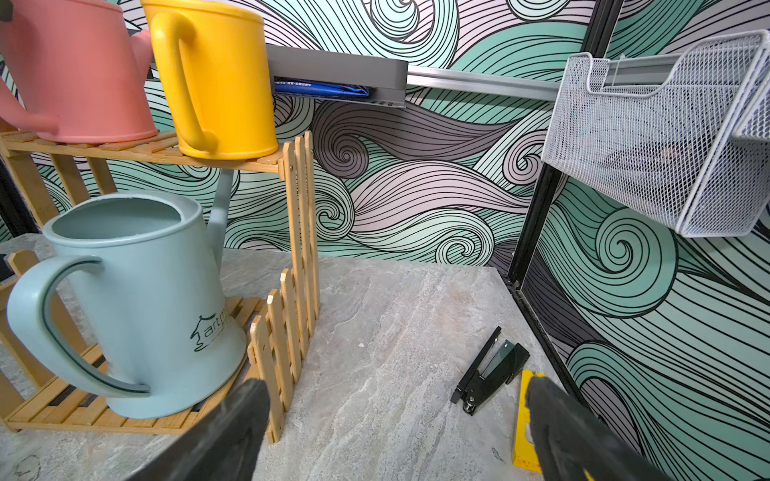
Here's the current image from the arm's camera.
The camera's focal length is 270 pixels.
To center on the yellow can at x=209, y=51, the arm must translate left.
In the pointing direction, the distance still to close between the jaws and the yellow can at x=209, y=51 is 20.4 centimeters.
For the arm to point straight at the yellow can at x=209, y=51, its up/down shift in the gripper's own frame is 11.7 centimeters up.
